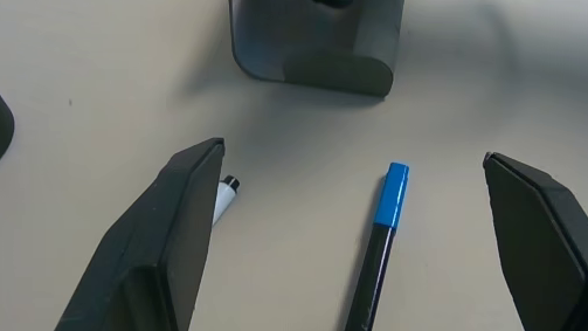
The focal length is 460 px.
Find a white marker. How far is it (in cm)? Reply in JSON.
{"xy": [228, 185], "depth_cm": 21.2}
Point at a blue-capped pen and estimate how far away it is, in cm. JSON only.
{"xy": [360, 317], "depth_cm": 17.6}
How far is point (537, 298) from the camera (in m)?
0.10
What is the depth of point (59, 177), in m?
0.23
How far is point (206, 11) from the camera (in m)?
0.30
